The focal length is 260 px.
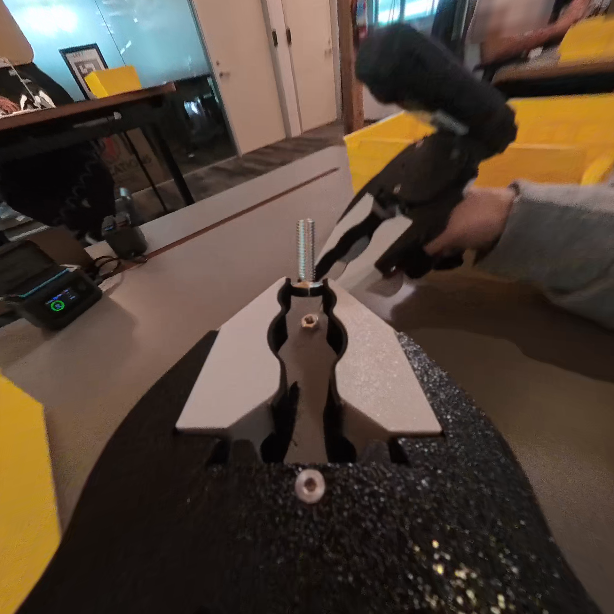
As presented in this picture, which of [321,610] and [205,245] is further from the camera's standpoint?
[205,245]

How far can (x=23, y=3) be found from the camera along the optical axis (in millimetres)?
2148

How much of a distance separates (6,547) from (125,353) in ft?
0.569

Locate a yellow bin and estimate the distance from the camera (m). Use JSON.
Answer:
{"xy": [382, 146], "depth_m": 0.351}

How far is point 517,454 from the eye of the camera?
0.522 ft

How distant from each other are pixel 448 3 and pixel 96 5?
3.159 m

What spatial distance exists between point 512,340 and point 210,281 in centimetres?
34.0

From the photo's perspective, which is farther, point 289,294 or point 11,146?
point 11,146

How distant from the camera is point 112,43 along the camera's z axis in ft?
8.428

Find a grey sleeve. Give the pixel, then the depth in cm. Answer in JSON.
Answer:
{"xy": [564, 242], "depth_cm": 19.1}

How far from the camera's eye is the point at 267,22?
3.312 meters

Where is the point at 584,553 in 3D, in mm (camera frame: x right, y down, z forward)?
(136, 121, 126)

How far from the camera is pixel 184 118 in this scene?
325.7 centimetres

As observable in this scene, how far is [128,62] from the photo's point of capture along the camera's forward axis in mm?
2699

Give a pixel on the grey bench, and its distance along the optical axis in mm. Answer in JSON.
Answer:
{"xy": [186, 299], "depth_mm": 332}

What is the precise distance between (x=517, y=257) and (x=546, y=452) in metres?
0.141

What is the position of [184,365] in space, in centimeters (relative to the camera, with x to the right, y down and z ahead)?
(-3.8, 1.8, 8.0)

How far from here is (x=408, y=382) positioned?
75mm

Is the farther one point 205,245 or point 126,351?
point 205,245

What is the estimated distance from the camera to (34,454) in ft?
0.602
